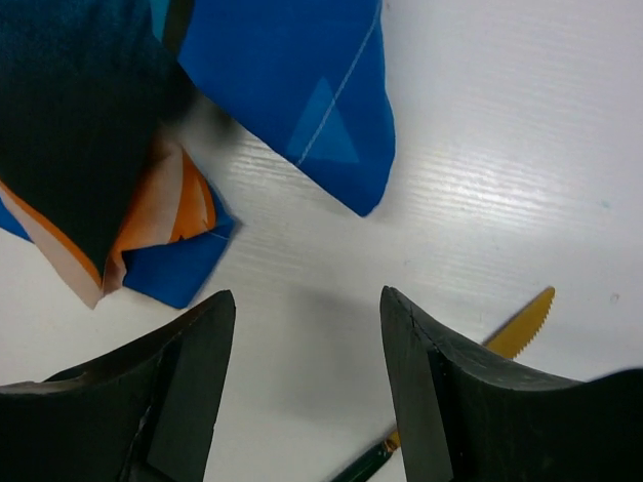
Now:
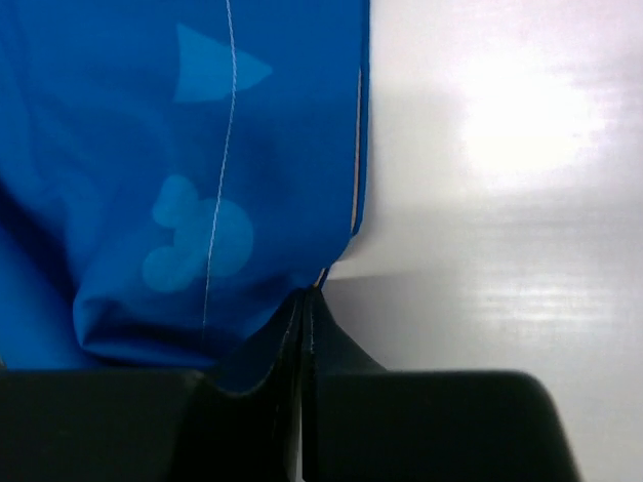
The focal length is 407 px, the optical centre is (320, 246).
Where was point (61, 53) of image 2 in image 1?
out of view
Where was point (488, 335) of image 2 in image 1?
[528, 58]
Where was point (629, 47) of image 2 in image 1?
out of view
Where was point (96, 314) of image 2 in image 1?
out of view
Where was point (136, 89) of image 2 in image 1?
out of view
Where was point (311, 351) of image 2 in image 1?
on the gripper
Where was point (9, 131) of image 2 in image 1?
out of view
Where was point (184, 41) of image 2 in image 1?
out of view
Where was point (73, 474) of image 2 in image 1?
on the gripper
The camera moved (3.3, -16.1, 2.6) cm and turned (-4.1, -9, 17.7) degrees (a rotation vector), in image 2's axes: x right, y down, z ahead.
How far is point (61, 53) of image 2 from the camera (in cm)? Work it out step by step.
Same point in image 1: out of view, so can't triangulate
Estimated depth ≈ 14.7 cm
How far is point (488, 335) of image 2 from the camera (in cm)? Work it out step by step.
Same point in image 1: (528, 58)
Lens distortion: small
Corrected for the turn = (528, 58) rotated by (4.1, 9, -17.7) degrees = (543, -71)
Parallax in y = -71 − 335 = -406 px
Pixels from centre = -71 − 246 = -317 px
Depth = (focal length × move down − pixels from centre × move ahead) ÷ parallax = (407 × (-16.1) − (-317) × 2.6) ÷ (-406) = (-6552.7 − (-824.2)) ÷ (-406) = -5728.5 ÷ (-406) = 14.1 cm
